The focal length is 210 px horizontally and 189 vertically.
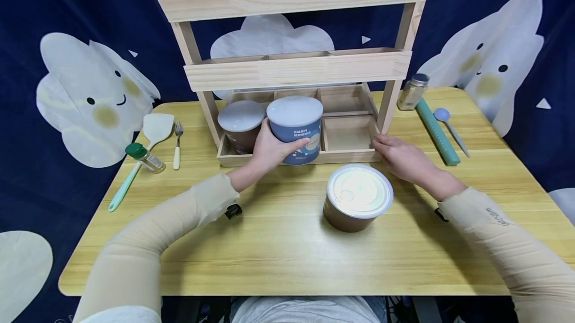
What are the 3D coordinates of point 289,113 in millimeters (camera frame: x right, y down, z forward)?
(-1, -98, 385)

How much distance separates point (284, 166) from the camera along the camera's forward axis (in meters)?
0.53

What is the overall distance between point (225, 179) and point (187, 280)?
23.7 cm

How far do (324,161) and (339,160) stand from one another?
0.117 ft

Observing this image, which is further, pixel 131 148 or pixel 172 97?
pixel 172 97

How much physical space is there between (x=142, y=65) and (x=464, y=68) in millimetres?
959

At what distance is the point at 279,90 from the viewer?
630 millimetres

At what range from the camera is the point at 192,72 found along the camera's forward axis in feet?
1.24

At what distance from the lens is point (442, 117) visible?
1.878 feet

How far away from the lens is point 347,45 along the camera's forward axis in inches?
22.61

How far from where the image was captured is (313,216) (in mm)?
454

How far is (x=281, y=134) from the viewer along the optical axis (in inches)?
15.46

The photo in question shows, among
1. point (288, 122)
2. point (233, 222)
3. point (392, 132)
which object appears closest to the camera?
point (288, 122)

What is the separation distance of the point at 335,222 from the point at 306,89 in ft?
1.40

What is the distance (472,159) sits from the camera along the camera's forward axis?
500 millimetres

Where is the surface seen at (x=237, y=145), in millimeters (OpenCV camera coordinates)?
(-125, -42, 501)

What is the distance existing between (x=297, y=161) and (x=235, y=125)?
0.16 metres

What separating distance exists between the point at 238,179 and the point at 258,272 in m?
0.20

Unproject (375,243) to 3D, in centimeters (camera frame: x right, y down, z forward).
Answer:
(16.7, 17.9, 41.0)

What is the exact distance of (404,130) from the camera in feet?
1.86

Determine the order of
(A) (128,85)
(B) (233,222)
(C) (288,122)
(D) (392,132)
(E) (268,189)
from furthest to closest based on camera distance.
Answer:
(A) (128,85)
(D) (392,132)
(E) (268,189)
(B) (233,222)
(C) (288,122)

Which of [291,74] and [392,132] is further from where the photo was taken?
[392,132]

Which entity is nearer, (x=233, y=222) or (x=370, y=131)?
(x=233, y=222)
